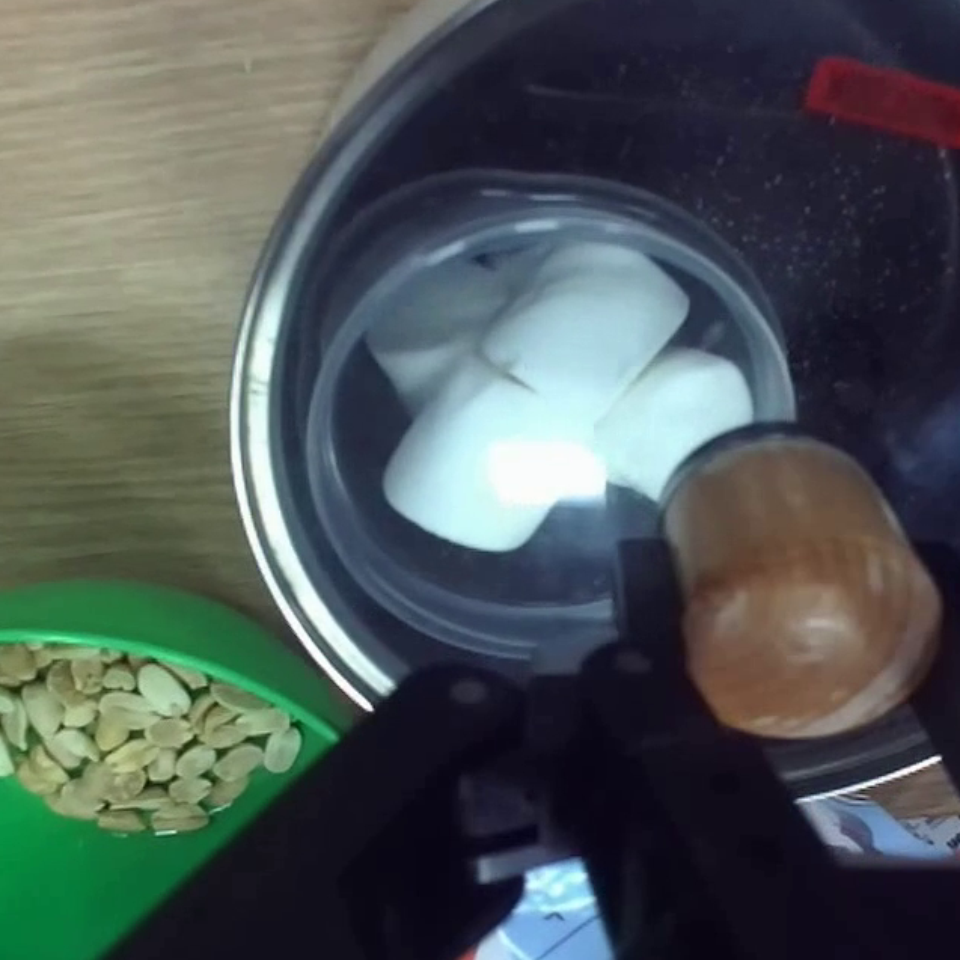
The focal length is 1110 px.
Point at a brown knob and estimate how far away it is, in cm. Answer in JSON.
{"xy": [811, 620], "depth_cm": 14.8}
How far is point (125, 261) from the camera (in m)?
0.246
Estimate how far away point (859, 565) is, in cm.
14.9
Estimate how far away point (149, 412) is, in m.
0.265
